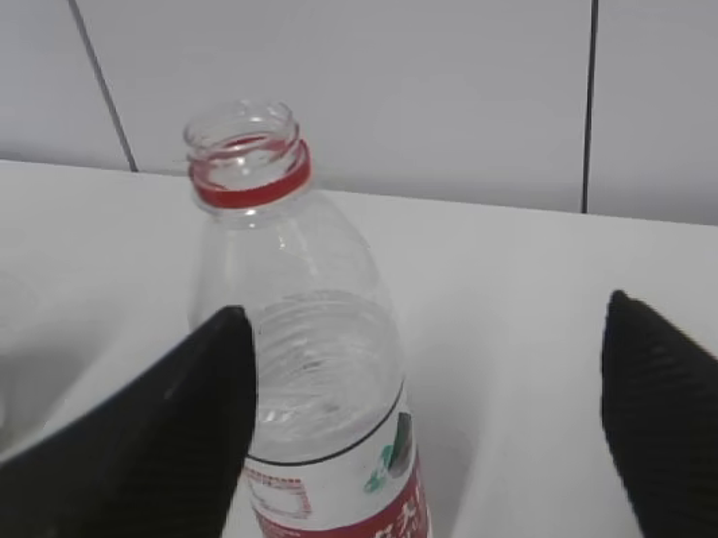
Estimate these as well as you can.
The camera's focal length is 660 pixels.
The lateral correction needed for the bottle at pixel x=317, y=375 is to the left.
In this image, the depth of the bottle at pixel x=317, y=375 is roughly 191 millimetres.
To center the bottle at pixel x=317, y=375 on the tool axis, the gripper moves 31 millimetres left and 51 millimetres down.
